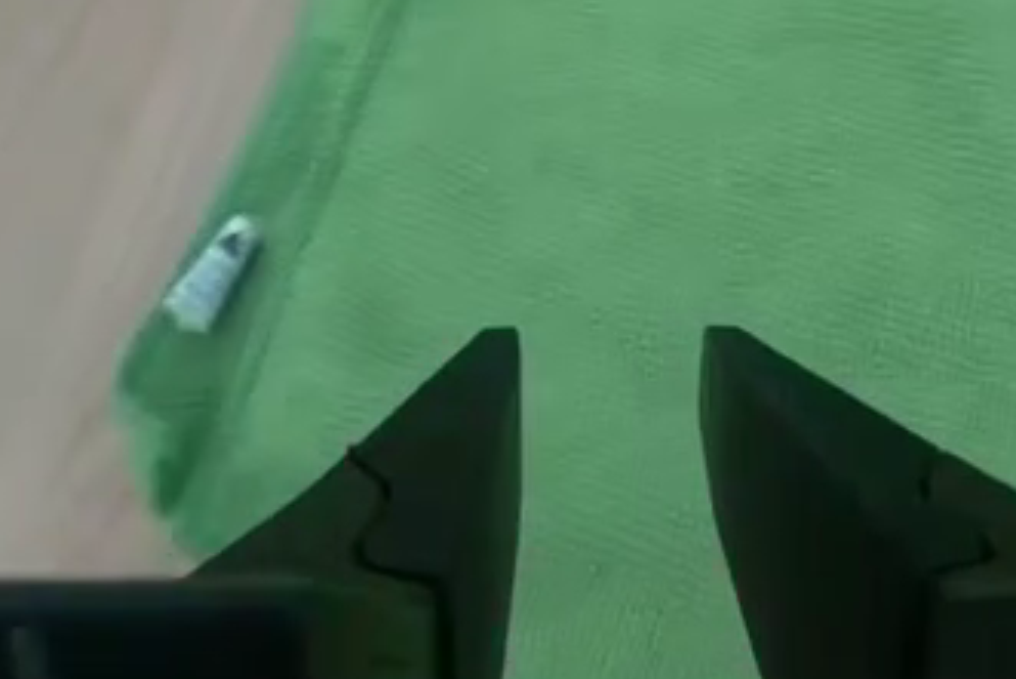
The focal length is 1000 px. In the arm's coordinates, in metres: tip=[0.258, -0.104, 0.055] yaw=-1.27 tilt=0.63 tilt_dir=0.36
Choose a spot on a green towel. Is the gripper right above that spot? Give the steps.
Green towel: pixel (867, 16)
Where the gripper would land: (598, 422)
Offset right in the picture ≈ 0.053 m
Offset up in the picture ≈ 0.077 m
Picture right, in the arm's axes = (cos(yaw), sin(yaw)) = (cos(-1.27), sin(-1.27)) = (0.296, -0.955)
Picture up, in the arm's axes = (-sin(yaw), cos(yaw)) = (0.955, 0.296)
Move = offset right × picture right + offset up × picture up = 0.053 × (0.296, -0.955) + 0.077 × (0.955, 0.296) = (0.089, -0.028) m
Target = tip + move = (0.258, -0.104) + (0.089, -0.028) = (0.347, -0.132) m
Length of the move = √(0.089² + (-0.028)²) = 0.093 m
Lined up (within 0.02 m)? 0.093 ≥ 0.02, so no
